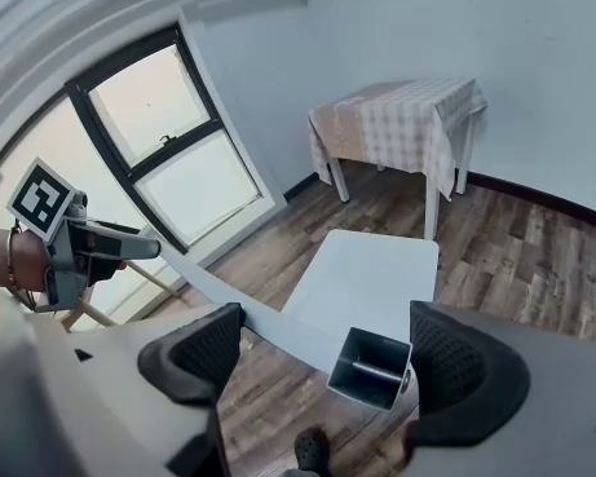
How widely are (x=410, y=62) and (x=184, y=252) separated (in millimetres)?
2288

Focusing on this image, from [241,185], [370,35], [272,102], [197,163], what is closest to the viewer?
[370,35]

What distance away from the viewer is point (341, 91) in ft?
4.504

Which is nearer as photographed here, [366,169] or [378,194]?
[378,194]

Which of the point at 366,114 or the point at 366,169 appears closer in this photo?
the point at 366,114

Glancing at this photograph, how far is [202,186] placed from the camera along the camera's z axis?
5.351 ft

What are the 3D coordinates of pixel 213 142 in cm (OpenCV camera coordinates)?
(-73.5, -78.5, 150.9)

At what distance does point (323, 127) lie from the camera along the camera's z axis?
1.007m

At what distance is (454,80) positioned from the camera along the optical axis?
2.015 feet

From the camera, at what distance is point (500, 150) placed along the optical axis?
2.407ft

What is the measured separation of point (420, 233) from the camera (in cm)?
101.7

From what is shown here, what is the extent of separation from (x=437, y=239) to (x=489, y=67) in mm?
996

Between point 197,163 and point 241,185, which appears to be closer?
point 197,163

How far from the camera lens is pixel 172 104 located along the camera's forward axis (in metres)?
1.206

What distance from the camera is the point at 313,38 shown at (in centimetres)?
115.4

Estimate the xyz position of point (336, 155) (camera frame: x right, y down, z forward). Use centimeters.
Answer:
(22.2, -48.7, 107.2)

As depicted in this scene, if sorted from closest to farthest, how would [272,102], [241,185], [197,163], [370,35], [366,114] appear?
[366,114]
[370,35]
[272,102]
[197,163]
[241,185]

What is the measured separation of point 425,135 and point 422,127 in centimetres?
3.5

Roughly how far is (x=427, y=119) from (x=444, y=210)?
0.750 metres

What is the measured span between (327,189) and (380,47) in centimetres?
119.8

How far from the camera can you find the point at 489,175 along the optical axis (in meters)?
0.906

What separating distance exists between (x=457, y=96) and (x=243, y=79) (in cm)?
134.0

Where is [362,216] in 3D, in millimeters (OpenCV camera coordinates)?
(445, -147, 1302)
